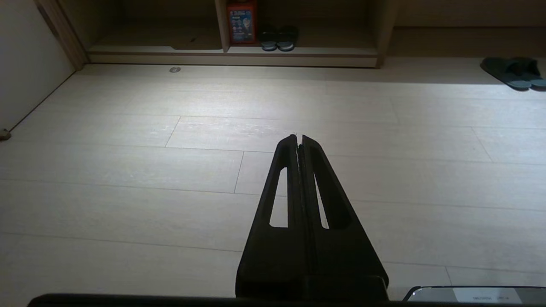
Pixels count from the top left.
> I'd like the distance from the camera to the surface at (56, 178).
Roughly 99.1 centimeters.
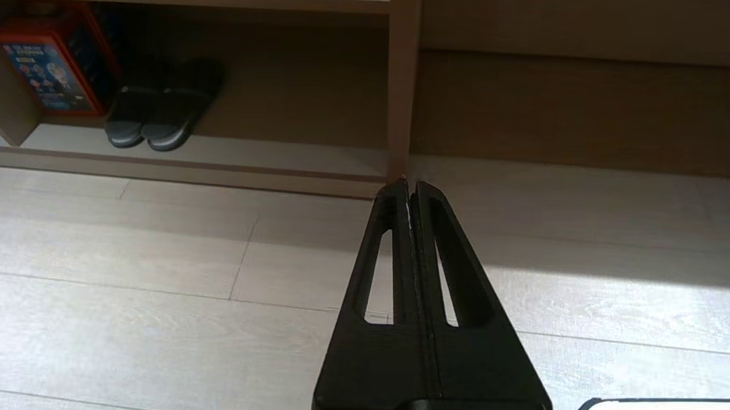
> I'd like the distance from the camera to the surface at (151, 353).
Roughly 73.5 centimeters.
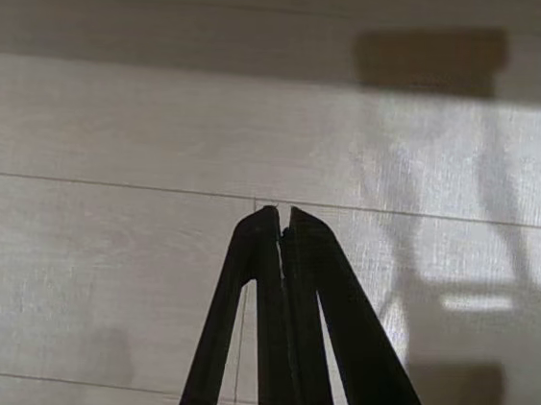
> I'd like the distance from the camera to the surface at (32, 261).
Roughly 59.9 centimeters.
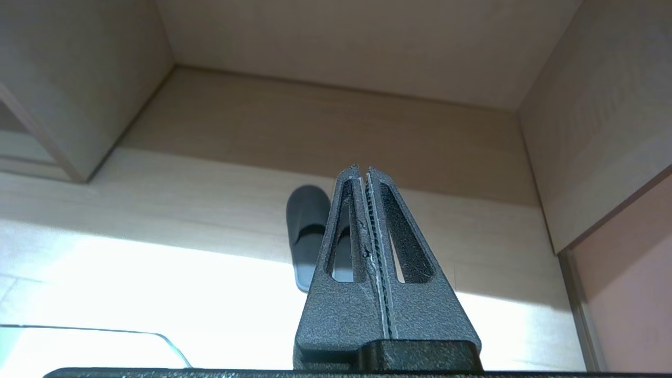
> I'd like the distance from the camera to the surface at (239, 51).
Roughly 108.3 centimeters.
